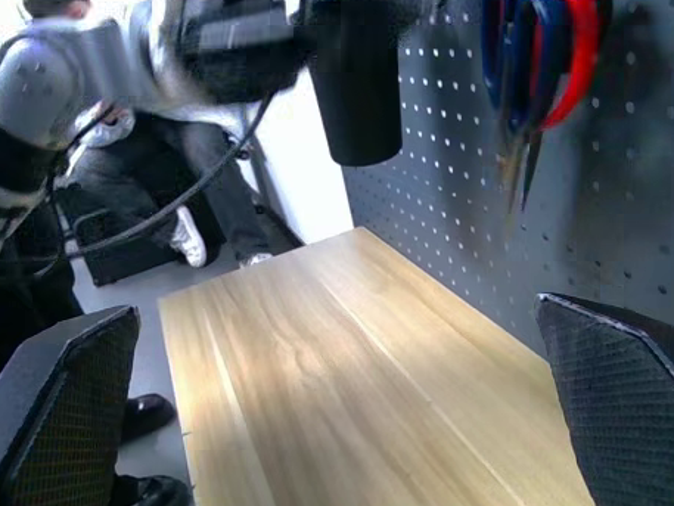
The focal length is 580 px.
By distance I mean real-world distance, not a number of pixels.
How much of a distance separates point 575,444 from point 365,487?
12.53 inches

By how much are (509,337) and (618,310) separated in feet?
1.424

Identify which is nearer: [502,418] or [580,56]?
[580,56]

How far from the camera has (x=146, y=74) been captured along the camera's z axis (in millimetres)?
320

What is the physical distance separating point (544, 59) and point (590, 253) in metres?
0.150

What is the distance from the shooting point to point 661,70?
0.289 meters

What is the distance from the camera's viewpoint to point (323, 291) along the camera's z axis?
66.0 cm

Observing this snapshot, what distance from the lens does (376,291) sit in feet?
2.082

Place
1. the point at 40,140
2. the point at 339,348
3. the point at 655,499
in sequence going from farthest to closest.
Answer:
1. the point at 339,348
2. the point at 40,140
3. the point at 655,499

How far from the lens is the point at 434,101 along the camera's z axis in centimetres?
50.9

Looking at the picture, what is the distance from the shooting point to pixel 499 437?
406 millimetres

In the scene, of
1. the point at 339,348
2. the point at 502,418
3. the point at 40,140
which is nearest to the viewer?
the point at 40,140

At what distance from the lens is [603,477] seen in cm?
8.5

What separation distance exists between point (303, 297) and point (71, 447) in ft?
1.941

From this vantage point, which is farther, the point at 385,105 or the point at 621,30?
the point at 385,105

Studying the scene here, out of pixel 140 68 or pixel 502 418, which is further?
pixel 502 418

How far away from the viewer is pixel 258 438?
0.453 m

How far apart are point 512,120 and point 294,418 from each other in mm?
279

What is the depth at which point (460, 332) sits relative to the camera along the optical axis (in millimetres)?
531

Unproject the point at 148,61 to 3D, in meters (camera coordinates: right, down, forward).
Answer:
(-0.103, -0.104, 0.314)

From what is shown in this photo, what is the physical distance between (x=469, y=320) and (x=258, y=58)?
0.353m

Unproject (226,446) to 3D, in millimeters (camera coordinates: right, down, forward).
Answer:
(-88, 154, 451)

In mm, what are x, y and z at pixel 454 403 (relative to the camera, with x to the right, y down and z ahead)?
(89, 114, 447)
